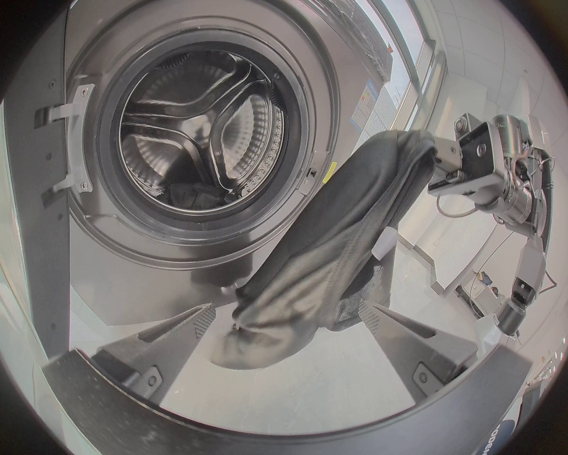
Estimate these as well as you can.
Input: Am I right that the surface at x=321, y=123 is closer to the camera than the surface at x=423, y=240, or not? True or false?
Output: True
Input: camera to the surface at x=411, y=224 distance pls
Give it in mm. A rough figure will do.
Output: 1817 mm or so.
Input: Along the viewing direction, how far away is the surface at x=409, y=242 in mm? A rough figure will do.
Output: About 1868 mm.
